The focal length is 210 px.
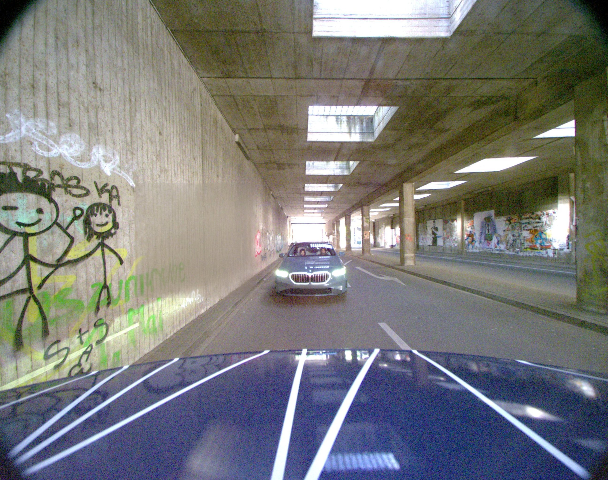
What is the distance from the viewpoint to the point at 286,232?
26.3 m

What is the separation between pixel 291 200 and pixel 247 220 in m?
9.96

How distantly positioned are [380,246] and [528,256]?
24.3 meters

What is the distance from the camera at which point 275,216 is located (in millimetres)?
16532

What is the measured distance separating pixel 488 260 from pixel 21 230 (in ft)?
61.5

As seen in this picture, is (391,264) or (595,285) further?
(391,264)

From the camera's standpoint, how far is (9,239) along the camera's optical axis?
156 cm

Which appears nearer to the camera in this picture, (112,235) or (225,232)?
(112,235)

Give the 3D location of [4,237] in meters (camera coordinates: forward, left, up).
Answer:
(1.54, 2.16, 0.04)

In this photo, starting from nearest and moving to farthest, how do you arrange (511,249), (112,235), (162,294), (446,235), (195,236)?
(112,235), (162,294), (195,236), (511,249), (446,235)

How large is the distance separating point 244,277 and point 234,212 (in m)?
2.40

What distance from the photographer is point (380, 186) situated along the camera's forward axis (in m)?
13.1

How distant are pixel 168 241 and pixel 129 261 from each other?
0.83m

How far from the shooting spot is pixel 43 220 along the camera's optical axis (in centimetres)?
177

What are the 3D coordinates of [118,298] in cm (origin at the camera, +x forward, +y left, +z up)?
(245, 214, -64)

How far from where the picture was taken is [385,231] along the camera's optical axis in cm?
3499

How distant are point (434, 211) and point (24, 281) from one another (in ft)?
83.7

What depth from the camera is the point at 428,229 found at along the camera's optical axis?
22809 millimetres

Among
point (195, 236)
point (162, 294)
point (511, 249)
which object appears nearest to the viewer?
point (162, 294)

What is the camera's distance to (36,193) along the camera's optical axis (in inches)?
67.8

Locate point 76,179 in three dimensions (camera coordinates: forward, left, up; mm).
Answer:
(2039, 2181, 599)

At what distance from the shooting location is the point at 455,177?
1172 centimetres
